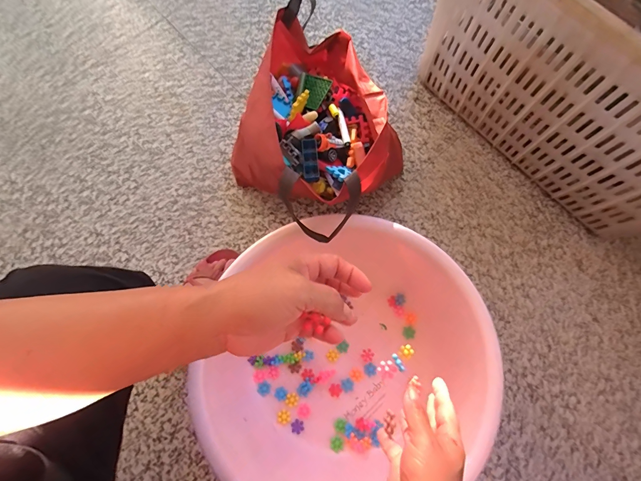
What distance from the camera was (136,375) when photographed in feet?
0.75

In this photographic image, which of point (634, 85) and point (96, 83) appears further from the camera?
point (96, 83)

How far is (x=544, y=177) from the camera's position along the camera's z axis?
73.0 centimetres

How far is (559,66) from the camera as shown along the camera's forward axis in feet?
1.75

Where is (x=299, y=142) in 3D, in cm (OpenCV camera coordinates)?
(-3.5, -16.3, 54.3)

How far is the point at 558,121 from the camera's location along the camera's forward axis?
0.59 meters

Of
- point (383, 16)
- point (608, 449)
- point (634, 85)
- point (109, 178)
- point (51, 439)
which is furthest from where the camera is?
point (383, 16)

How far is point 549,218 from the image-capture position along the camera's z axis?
2.486 feet

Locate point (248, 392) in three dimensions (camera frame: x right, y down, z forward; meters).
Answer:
(-0.145, 0.304, 0.652)

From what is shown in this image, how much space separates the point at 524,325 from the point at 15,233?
116.5 cm

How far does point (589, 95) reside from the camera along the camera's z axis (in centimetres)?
52.6

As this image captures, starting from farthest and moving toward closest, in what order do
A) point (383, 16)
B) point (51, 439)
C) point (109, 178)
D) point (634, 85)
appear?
point (383, 16) → point (109, 178) → point (634, 85) → point (51, 439)

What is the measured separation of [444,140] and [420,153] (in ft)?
0.24

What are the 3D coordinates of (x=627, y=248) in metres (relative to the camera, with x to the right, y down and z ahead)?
(0.703, 0.019, 0.746)

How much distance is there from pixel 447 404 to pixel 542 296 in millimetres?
511

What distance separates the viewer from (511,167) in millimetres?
794

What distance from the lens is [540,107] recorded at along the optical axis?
59.9 centimetres

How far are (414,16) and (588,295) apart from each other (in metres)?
0.84

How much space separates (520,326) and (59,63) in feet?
4.35

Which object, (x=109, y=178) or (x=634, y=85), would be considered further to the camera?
(x=109, y=178)

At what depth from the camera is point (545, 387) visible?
65.8 cm

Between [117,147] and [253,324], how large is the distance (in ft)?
2.62
